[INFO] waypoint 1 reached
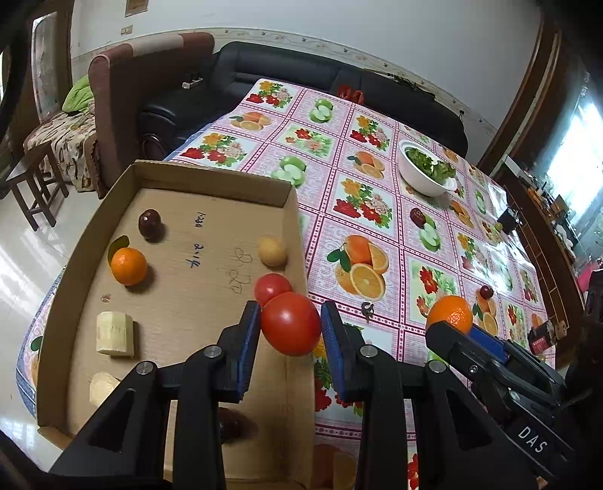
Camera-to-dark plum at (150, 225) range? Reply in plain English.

Roughly 19.5cm from the viewpoint.

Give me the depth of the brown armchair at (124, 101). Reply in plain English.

It's about 79.1cm away.

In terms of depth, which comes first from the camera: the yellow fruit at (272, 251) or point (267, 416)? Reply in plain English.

Point (267, 416) is in front.

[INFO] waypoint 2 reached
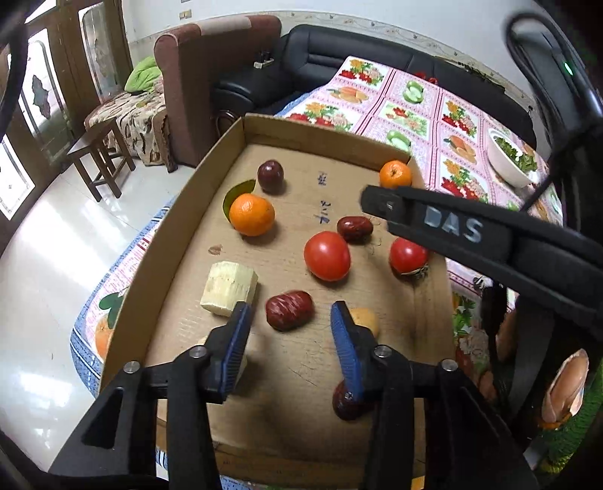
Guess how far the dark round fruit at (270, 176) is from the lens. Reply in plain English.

20.0cm.

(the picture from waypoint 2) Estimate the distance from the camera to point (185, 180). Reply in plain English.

135.2cm.

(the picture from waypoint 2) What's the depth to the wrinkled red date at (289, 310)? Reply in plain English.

13.9cm, roughly.

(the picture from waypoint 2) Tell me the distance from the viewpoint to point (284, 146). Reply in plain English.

Point (284, 146) sits about 25.6cm away.

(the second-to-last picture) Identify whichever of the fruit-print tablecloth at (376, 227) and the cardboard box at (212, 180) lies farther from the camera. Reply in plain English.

I'd go with the fruit-print tablecloth.

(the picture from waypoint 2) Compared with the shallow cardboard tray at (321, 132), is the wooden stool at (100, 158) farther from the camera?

Yep.

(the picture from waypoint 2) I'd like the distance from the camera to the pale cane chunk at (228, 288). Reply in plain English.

Its depth is about 13.3cm.

